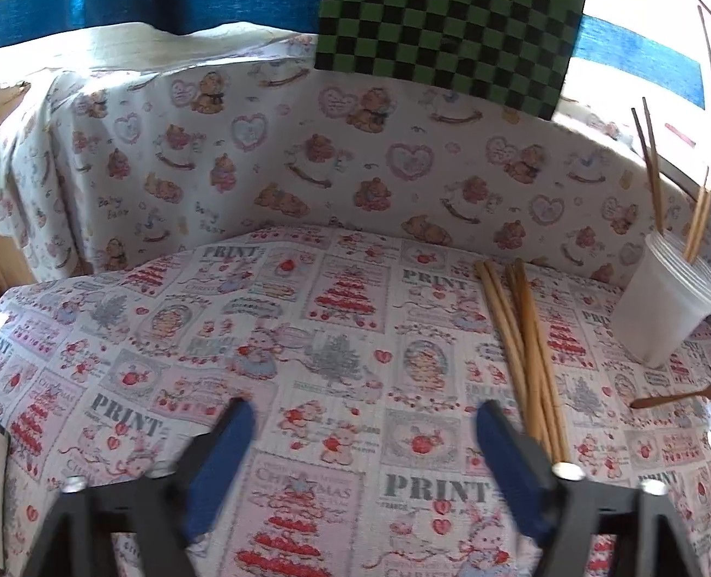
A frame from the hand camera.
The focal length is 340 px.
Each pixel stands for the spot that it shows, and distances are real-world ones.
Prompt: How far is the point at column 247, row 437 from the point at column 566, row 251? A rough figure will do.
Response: 13 inches

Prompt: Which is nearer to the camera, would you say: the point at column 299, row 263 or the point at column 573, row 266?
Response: the point at column 299, row 263

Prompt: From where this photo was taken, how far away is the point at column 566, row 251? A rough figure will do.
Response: 11 inches

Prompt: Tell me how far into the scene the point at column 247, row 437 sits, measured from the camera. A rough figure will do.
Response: 4 inches

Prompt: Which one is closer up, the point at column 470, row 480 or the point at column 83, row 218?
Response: the point at column 470, row 480

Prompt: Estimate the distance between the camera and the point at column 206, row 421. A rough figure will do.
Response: 6 inches

